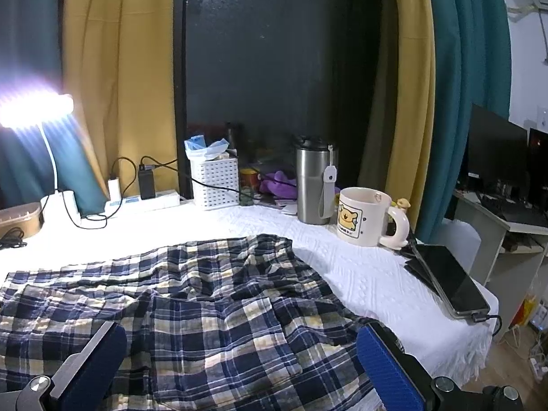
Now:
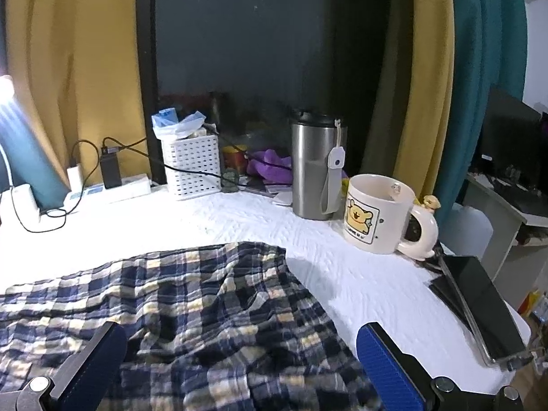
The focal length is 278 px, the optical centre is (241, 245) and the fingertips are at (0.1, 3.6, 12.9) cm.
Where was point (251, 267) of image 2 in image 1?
[267, 249]
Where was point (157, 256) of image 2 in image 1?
[194, 244]
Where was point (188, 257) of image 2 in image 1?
[219, 244]
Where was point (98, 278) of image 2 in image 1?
[147, 259]
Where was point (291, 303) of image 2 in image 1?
[296, 271]
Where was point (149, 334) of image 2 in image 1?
[194, 290]
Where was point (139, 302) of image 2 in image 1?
[182, 273]
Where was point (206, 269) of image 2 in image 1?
[234, 251]
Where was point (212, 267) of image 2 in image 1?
[237, 250]
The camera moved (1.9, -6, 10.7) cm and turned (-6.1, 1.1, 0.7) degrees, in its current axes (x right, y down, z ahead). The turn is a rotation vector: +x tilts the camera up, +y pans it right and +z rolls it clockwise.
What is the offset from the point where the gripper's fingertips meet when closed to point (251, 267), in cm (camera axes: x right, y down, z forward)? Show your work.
Same point in image 1: (267, 249)
Lens distortion: small
With the camera's turn undone = (267, 249) rotated by (6.1, -1.1, -0.7) degrees = (262, 219)
Parallax in y = 219 − 267 = -48 px
Pixels from centre = 219 − 245 = -26 px
Depth = (focal length × move down − pixels from centre × move ahead) / parallax = (278 × (-6) − (-26) × 10.7) / (-48) = (-1668 − (-278.2)) / (-48) = -1389.8 / (-48) = 29.0 cm
Right of the camera = (x − centre x) × depth / focal length = (251 − 241) × 29.0 / 278 = 1.0 cm
Down from the camera = (y − centre y) × depth / focal length = (267 − 245) × 29.0 / 278 = 2.3 cm
Offset = (right, down, depth) − fingertips = (1.0, 2.3, 29.0) − (0.1, 3.6, 12.9) = (0.9, -1.3, 16.1) cm
Would closing now pinch that exact spot? no
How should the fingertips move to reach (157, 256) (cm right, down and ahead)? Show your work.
Same point in image 1: (194, 244)
Lens distortion: small
With the camera's turn undone = (194, 244) rotated by (6.1, -1.1, -0.7) degrees = (188, 215)
Parallax in y = 215 − 256 = -41 px
Pixels from centre = 215 − 245 = -30 px
Depth = (focal length × move down − pixels from centre × move ahead) / parallax = (278 × (-6) − (-30) × 10.7) / (-41) = (-1668 − (-321)) / (-41) = -1347 / (-41) = 32.9 cm
Right of the camera ≈ -10.4 cm
Down from the camera ≈ 1.3 cm
Offset = (right, down, depth) − fingertips = (-10.4, 1.3, 32.9) − (0.1, 3.6, 12.9) = (-10.5, -2.3, 20.0) cm
Would closing now pinch that exact spot? no
